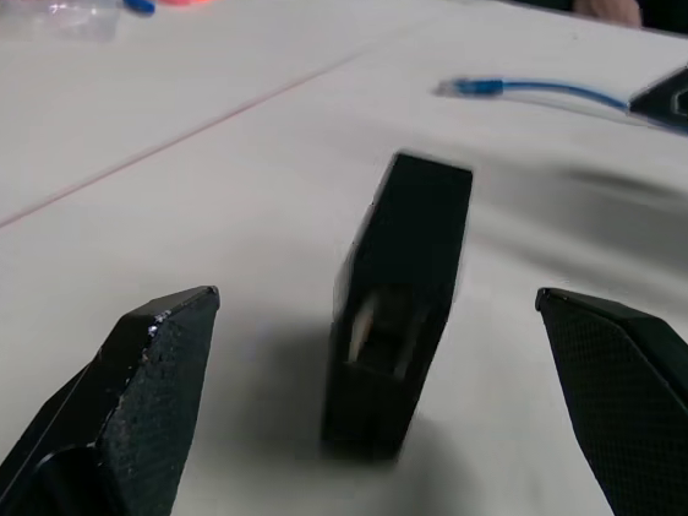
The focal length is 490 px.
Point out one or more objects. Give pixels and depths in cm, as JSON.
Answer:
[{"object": "small matte black plastic box", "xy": [398, 299], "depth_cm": 8.3}]

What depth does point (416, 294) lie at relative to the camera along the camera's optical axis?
8.1 centimetres

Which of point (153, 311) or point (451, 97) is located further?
point (451, 97)

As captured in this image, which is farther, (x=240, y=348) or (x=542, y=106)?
(x=542, y=106)

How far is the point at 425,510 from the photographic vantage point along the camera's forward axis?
0.10m

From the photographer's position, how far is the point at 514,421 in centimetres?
11.2

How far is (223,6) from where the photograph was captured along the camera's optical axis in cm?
41.9

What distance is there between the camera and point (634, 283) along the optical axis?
16.5cm

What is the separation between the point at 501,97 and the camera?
12.04 inches

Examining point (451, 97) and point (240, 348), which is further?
point (451, 97)

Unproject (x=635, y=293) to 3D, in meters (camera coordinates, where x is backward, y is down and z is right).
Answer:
(-0.161, 0.012, 0.097)

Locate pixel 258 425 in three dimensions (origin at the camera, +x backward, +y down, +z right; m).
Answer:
(-0.105, 0.037, -0.019)

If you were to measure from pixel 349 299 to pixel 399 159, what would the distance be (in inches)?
1.78

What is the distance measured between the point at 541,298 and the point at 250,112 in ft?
0.62

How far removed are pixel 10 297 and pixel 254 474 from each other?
0.09 m

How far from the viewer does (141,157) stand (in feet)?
0.66

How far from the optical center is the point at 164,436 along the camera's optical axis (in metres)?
0.07

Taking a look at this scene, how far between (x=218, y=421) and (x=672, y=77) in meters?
0.23
